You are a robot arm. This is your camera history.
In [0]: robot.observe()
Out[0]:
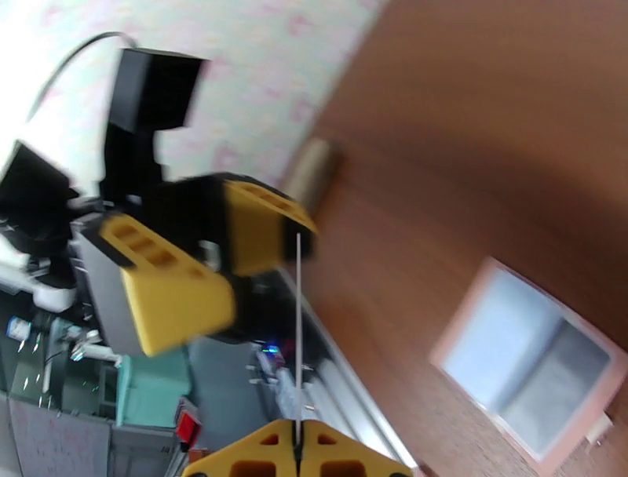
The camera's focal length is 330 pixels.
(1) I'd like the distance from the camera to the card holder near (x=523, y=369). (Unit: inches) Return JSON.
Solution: {"estimate_in": 8}
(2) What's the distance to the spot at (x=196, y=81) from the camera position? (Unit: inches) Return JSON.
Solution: {"estimate_in": 5}
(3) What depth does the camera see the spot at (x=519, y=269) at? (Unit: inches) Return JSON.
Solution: {"estimate_in": 9}
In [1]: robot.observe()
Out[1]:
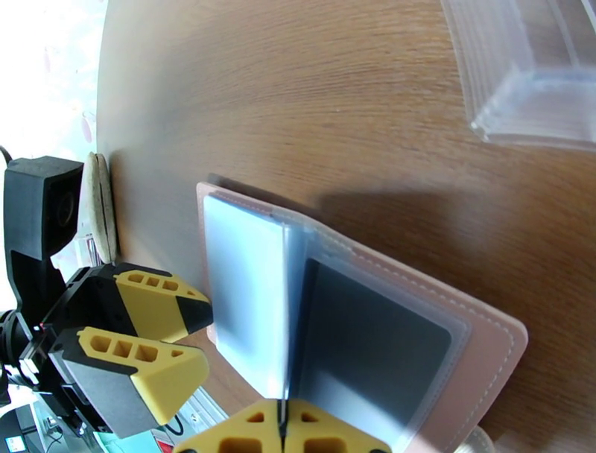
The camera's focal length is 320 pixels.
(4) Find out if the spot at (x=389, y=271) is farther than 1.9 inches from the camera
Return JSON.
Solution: {"estimate": true}
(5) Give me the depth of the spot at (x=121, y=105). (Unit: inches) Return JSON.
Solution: {"estimate_in": 11}
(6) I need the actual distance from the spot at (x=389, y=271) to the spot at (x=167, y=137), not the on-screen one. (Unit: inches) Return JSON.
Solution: {"estimate_in": 7}
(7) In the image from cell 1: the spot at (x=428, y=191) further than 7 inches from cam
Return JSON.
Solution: {"estimate": false}
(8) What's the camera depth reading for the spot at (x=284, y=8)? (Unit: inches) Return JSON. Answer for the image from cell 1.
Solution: {"estimate_in": 4}
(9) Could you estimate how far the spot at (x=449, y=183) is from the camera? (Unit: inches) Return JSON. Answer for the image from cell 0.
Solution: {"estimate_in": 12}
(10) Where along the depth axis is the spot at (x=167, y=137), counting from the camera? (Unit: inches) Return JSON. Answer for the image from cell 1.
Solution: {"estimate_in": 8}
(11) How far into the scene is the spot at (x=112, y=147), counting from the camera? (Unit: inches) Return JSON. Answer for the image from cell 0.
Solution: {"estimate_in": 5}
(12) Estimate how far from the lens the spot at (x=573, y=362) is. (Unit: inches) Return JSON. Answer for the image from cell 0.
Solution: {"estimate_in": 6}
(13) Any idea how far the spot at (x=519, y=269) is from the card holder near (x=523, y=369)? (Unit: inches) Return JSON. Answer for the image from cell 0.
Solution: {"estimate_in": 3}
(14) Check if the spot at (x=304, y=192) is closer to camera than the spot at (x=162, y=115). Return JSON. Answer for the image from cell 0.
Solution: {"estimate": false}
